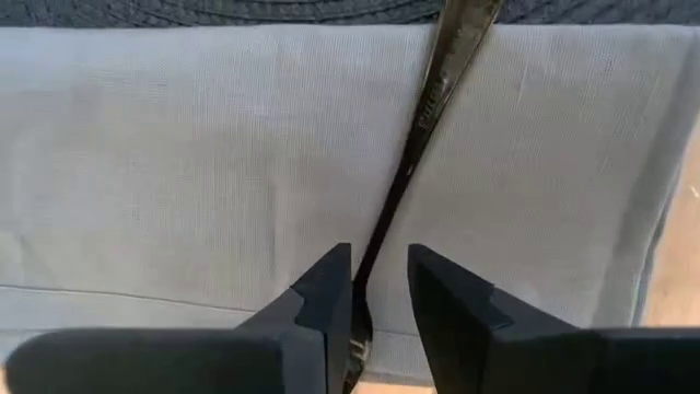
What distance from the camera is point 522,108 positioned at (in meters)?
0.10

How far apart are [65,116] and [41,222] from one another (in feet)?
0.13

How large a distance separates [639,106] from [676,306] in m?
0.07

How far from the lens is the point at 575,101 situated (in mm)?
100

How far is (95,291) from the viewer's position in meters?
0.13

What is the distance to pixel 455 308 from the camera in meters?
0.07

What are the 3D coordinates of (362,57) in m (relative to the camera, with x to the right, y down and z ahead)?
(0.003, -0.041, 0.102)

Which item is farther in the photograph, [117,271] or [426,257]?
[117,271]

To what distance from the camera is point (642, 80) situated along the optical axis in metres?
0.10

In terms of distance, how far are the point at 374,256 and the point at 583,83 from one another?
0.08 metres

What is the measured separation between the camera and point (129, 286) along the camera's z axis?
128mm

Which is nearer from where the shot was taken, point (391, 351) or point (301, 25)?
point (301, 25)

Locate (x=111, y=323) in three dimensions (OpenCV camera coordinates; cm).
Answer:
(-9.2, 4.7, 13.3)

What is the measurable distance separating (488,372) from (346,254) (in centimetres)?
4.5

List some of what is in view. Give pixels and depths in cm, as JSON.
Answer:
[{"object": "napkin", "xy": [198, 164], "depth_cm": 11.7}, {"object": "fork", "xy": [421, 122], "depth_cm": 10.4}]

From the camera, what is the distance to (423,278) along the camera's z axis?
8.9 cm

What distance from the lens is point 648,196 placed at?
0.10m
